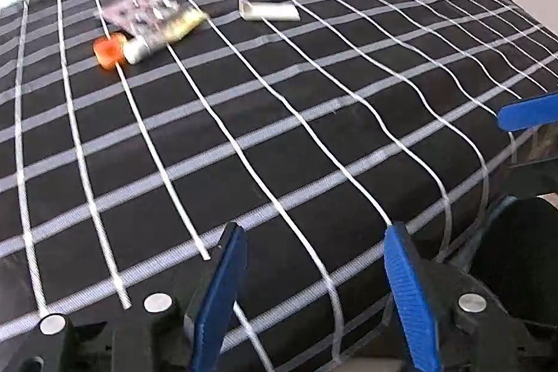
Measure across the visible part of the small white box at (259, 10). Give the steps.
Actual span ≈ 5.9 cm
Endpoints: (238, 9), (299, 14)
Span in pixels = √((299 − 238)² + (14 − 9)²) = 61 px
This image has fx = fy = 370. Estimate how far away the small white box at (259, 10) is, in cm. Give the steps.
Distance from the camera = focal length × actual span / span in pixels = 370 × 5.9 / 61 = 35.8 cm
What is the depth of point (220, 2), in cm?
34.7
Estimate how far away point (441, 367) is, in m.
0.061
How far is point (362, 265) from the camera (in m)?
0.185
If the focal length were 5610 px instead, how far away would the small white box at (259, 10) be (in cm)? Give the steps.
Distance from the camera = focal length × actual span / span in pixels = 5610 × 5.9 / 61 = 542.6 cm
